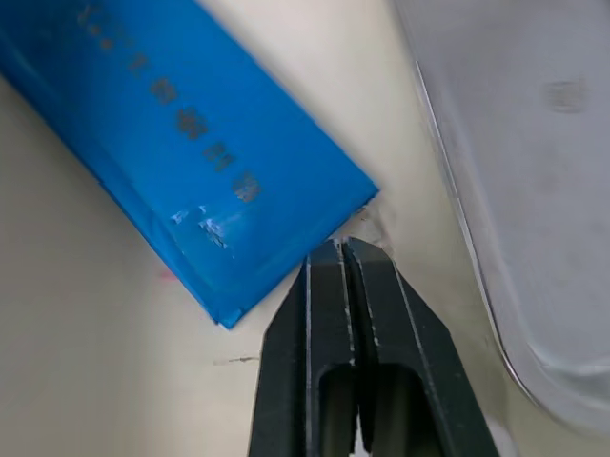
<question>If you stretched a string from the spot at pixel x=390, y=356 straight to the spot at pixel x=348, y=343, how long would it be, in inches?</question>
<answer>approx. 0.3 inches</answer>
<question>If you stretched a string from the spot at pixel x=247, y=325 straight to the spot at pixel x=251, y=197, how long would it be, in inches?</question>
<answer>approx. 1.9 inches</answer>
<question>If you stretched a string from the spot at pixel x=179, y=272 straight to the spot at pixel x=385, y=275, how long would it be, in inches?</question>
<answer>approx. 3.5 inches</answer>
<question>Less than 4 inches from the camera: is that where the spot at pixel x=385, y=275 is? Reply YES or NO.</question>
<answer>YES</answer>
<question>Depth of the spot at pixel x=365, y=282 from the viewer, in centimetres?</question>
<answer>approx. 7.1 centimetres</answer>
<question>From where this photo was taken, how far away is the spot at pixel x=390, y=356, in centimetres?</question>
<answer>approx. 5.8 centimetres</answer>
